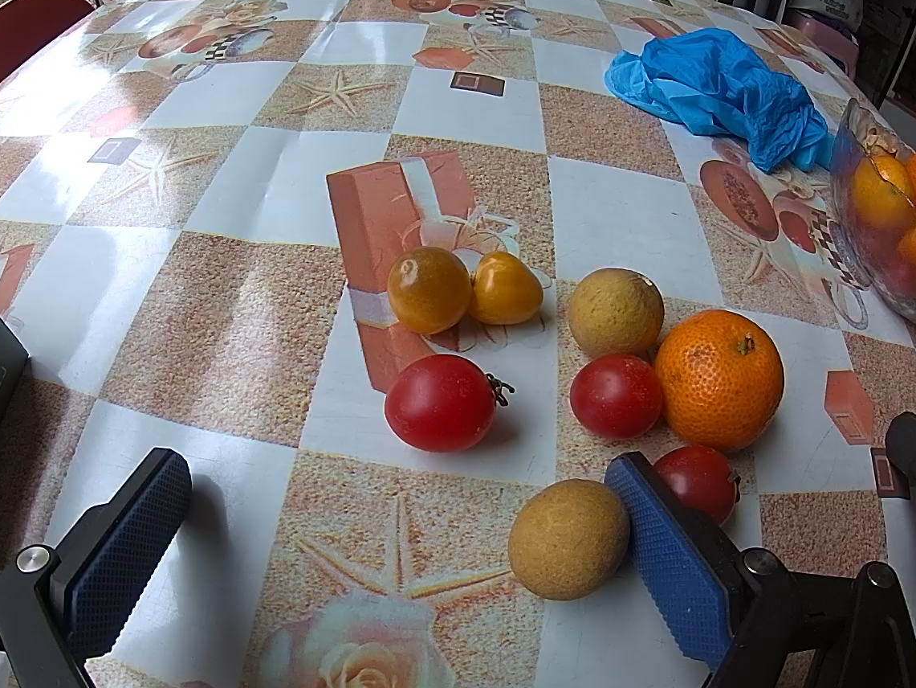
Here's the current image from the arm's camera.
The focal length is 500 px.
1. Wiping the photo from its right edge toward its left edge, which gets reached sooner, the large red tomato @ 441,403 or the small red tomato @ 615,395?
the small red tomato
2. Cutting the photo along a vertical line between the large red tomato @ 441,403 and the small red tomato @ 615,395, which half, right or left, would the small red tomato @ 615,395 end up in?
right
